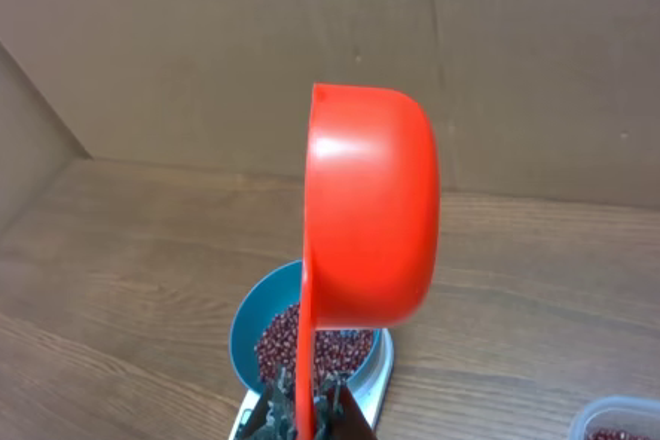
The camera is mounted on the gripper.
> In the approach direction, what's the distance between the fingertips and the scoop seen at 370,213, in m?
0.009 meters
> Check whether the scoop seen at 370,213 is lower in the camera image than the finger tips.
no
